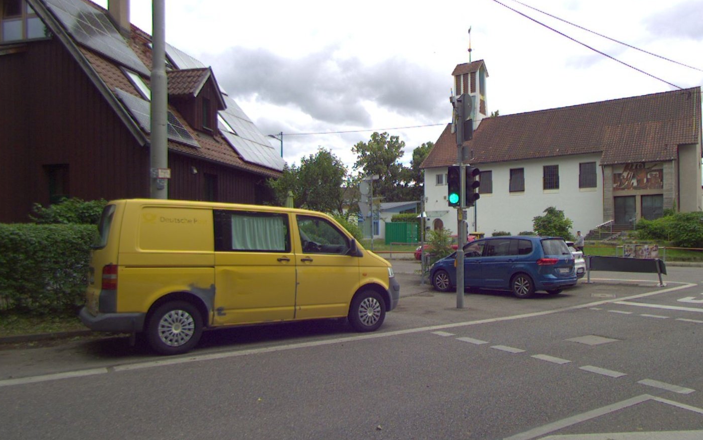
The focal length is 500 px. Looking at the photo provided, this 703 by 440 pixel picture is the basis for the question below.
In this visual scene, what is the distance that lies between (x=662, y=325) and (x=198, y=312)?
7333 mm

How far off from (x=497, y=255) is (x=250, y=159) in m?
10.3

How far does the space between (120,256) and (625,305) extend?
9.61m

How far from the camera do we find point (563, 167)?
146 ft

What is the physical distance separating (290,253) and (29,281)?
4.22 metres

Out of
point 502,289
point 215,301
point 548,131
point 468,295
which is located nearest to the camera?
point 215,301

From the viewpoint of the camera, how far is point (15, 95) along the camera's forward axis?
1470 centimetres

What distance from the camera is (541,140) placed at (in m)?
46.4

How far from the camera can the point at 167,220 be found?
6606 millimetres

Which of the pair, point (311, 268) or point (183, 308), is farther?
point (311, 268)

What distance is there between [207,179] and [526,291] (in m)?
10.8

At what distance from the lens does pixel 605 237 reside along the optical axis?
103 ft

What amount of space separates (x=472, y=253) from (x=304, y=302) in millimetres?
7595

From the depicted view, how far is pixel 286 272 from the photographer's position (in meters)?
7.31

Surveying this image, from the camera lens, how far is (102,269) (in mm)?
6288

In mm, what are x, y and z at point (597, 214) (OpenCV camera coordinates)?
(21844, -456, 42574)

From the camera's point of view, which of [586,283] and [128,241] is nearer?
[128,241]

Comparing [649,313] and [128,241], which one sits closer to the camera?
[128,241]

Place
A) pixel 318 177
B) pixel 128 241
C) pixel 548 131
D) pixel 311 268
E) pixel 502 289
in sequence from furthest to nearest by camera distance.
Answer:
pixel 548 131
pixel 318 177
pixel 502 289
pixel 311 268
pixel 128 241

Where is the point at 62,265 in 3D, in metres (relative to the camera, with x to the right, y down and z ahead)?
(-4.67, 0.72, 8.36)

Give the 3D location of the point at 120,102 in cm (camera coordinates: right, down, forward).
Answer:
(-611, -298, 1367)

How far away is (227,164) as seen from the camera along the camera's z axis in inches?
691

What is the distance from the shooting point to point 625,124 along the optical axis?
42.6m
